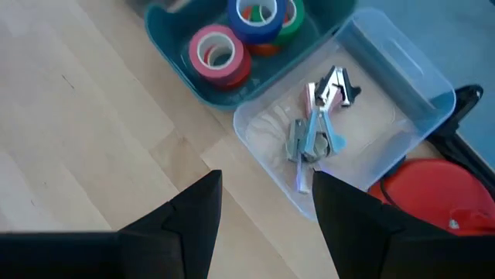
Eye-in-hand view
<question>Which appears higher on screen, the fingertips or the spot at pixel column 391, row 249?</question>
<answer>The fingertips.</answer>
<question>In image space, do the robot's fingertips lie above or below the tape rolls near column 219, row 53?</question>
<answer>Below.</answer>
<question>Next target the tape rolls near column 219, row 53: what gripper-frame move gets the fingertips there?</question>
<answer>Left by 4.5 centimeters, up by 4.4 centimeters and forward by 24.2 centimeters.</answer>
